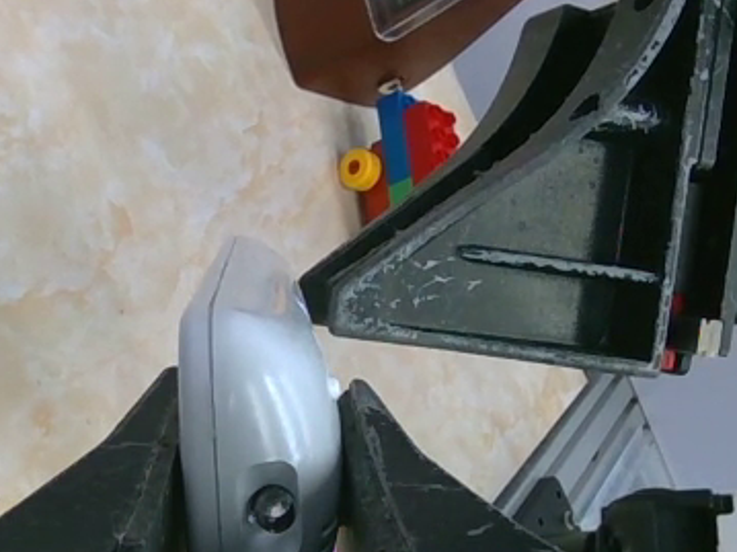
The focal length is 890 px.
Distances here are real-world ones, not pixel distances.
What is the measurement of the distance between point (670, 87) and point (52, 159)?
0.299 meters

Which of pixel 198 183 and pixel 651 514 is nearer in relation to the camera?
pixel 198 183

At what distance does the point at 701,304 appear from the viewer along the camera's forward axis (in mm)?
230

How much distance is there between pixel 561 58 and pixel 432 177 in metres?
0.050

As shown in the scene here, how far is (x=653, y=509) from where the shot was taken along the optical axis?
540mm

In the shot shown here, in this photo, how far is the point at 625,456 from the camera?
824 mm

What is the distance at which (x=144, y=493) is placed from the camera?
0.300 ft

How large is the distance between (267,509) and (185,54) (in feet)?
1.487

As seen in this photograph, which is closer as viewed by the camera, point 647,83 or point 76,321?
point 647,83

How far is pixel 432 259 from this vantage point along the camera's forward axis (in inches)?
8.52

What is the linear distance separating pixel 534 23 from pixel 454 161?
0.177 ft

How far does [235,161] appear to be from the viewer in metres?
0.526

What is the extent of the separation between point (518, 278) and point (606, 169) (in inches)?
1.40

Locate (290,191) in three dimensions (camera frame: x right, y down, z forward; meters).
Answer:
(-0.051, -0.053, 0.560)

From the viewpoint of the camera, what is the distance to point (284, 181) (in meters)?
0.560

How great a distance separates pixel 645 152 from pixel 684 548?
1.201 feet

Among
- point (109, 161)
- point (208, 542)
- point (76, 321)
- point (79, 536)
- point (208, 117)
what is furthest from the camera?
point (208, 117)

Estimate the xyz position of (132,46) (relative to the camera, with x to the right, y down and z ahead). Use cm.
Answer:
(-13.3, -12.9, 48.5)

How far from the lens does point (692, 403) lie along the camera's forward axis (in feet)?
2.831

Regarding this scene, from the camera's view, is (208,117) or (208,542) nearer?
(208,542)

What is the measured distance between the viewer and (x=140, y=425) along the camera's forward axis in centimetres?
11.5

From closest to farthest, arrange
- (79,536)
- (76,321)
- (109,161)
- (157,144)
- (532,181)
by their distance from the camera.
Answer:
(79,536)
(532,181)
(76,321)
(109,161)
(157,144)

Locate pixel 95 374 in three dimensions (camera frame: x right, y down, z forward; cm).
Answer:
(-12.9, 4.6, 40.4)
